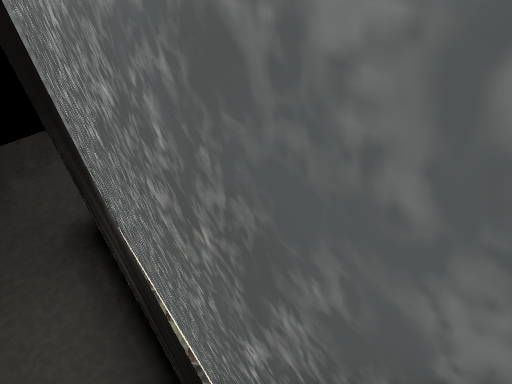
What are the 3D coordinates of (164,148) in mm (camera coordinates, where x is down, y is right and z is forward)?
(-50, -105, 416)

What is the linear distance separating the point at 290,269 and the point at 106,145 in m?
0.73

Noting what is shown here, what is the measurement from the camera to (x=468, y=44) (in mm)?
97

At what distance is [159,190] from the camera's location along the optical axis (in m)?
0.56

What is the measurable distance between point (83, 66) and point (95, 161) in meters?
0.81

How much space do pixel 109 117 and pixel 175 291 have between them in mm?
576

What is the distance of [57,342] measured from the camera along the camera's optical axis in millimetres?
1723

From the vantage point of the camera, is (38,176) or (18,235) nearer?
(18,235)

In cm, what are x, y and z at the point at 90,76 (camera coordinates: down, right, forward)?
(-19.6, -28.1, 61.7)

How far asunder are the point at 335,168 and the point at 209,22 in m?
0.11

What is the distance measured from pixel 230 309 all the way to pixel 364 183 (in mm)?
400

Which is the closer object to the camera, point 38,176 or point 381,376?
point 381,376

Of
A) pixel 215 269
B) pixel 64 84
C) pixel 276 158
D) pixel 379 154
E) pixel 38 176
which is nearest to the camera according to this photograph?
pixel 379 154

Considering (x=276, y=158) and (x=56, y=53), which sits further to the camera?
(x=56, y=53)

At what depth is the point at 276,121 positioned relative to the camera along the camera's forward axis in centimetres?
19.2

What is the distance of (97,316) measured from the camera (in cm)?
181.1

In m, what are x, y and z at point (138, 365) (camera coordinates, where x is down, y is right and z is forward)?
(0.764, -0.518, 1.602)

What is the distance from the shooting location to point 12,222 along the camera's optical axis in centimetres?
242.2

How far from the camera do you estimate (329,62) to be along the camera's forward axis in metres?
0.14

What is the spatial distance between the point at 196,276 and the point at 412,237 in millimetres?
521

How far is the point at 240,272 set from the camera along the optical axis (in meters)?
0.38

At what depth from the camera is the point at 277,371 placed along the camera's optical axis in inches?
17.33

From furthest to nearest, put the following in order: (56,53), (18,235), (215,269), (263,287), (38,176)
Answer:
1. (38,176)
2. (18,235)
3. (56,53)
4. (215,269)
5. (263,287)
